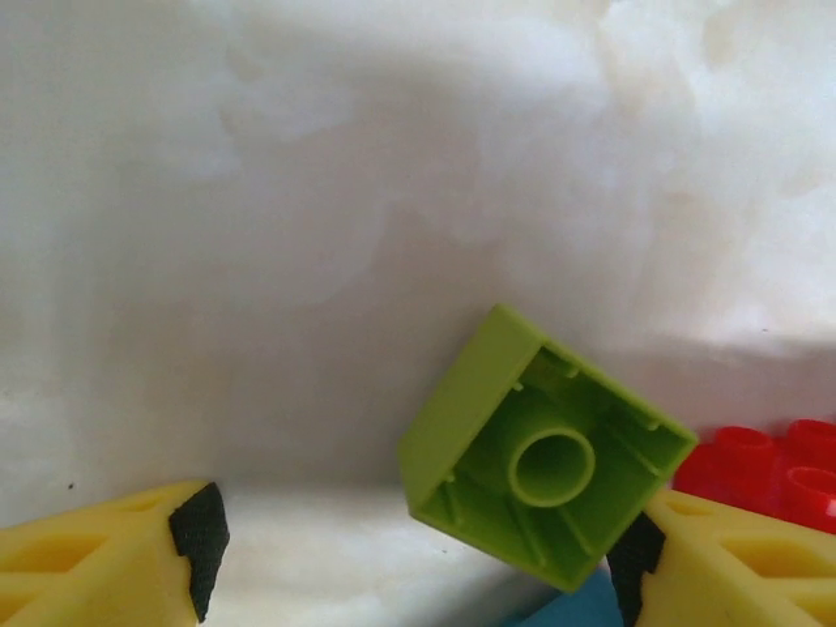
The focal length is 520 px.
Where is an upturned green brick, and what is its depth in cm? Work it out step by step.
Pixel: (542, 464)
Opposite edges: (432, 393), (627, 524)
Size in pixels = √((627 - 432)² + (524 - 393)²) = 235 px
Actual size ≈ 3.7 cm
Distance = focal length × actual size / size in pixels = 520 × 3.7 / 235 = 8.2 cm
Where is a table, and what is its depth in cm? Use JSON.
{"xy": [261, 196], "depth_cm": 8.0}
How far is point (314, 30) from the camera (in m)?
0.074
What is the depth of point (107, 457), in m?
0.088
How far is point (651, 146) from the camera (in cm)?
8.6
